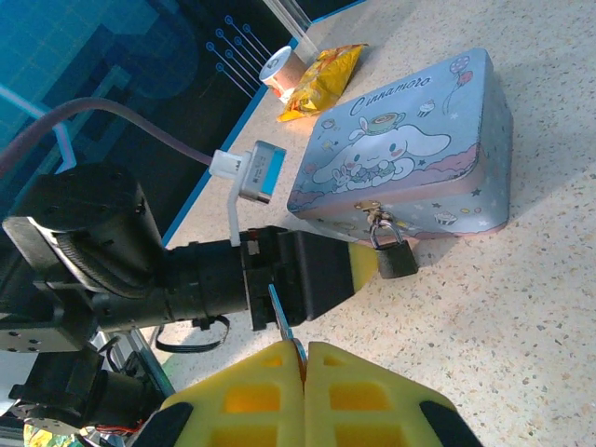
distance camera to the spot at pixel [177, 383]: 44.7 cm
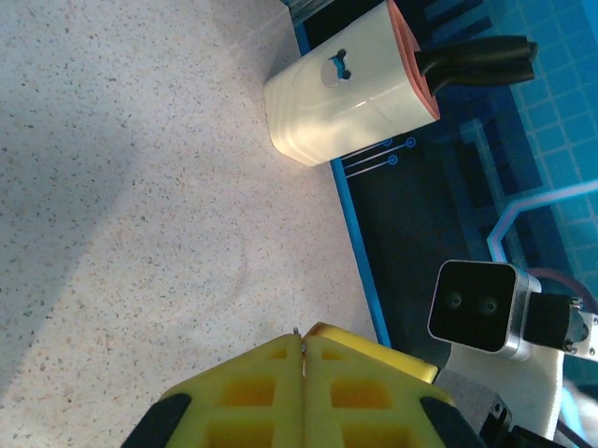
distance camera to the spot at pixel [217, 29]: 47.4 cm
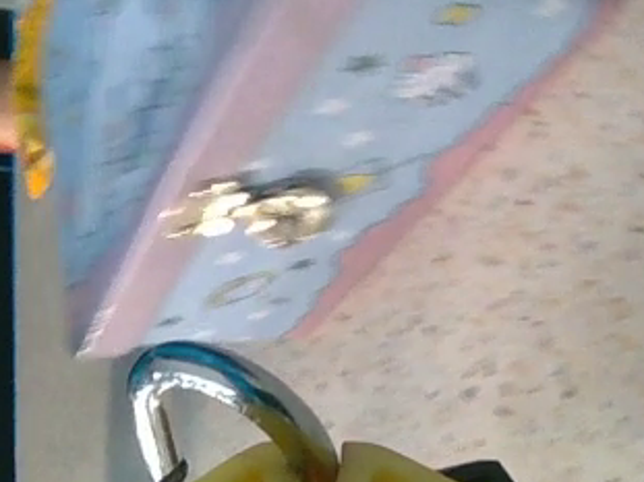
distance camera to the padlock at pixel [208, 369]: 9.1 cm
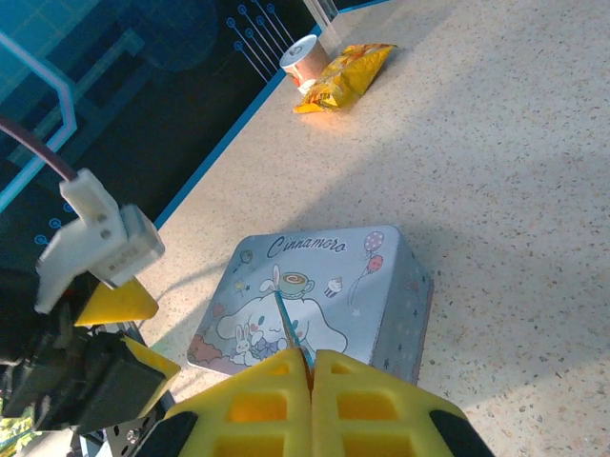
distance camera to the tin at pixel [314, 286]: 27.9 cm
